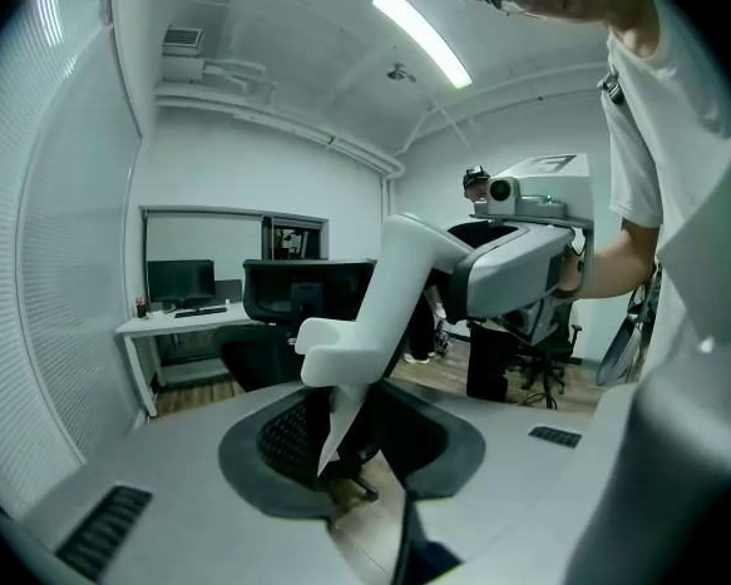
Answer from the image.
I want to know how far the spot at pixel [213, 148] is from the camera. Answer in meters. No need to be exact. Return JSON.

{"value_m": 1.36}

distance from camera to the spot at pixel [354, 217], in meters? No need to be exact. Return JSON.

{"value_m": 2.78}

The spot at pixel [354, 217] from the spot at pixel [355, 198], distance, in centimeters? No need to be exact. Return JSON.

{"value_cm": 31}

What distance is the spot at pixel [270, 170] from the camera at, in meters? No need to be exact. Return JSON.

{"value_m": 1.84}

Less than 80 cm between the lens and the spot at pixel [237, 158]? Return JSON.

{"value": false}

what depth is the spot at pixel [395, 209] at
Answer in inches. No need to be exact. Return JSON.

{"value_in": 133}

